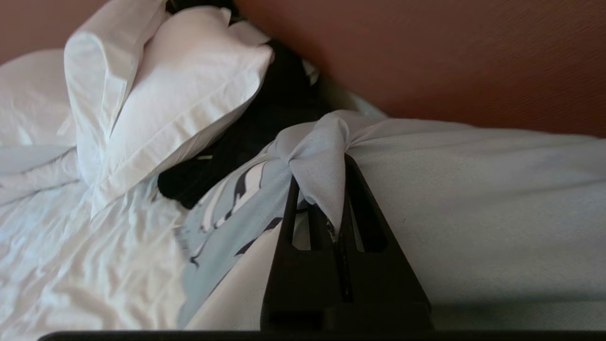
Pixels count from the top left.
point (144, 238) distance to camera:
62.2 cm
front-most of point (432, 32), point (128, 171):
point (432, 32)
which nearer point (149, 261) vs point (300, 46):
point (149, 261)
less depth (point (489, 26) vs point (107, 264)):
point (489, 26)
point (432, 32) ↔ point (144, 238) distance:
61.8 cm
